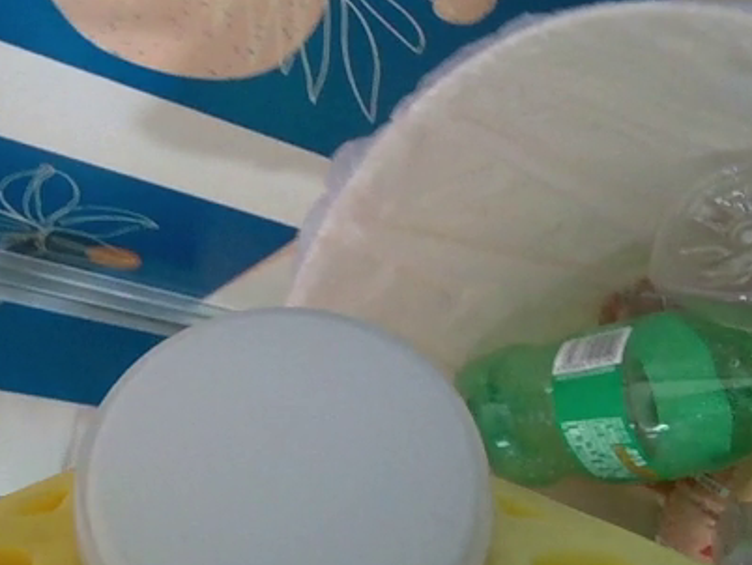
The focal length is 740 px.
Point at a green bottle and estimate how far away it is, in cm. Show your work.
Position in the image: (672, 393)
Edges: (654, 315), (691, 474)
Apparent size = sqrt((691 - 654)**2 + (474 - 315)**2) = 163 px
Real size ~ 5.6 cm
Depth = focal length * real size / apparent size = 740 * 5.6 / 163 = 25.4 cm
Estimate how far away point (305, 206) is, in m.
0.65
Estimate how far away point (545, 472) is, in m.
0.30
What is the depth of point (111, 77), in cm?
49.9
